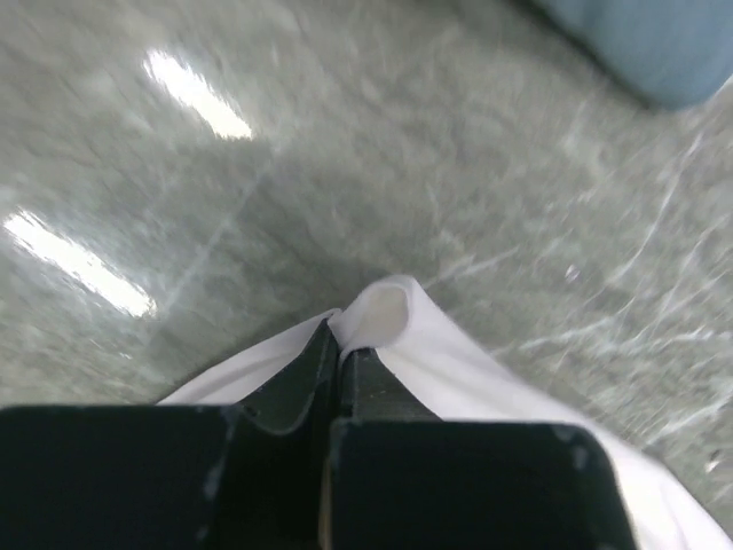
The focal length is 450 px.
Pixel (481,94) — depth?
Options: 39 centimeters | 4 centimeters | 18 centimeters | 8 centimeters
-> 18 centimeters
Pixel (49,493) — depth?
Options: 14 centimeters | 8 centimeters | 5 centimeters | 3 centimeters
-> 3 centimeters
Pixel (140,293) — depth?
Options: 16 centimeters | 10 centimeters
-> 16 centimeters
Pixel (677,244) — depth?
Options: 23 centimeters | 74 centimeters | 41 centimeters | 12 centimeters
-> 23 centimeters
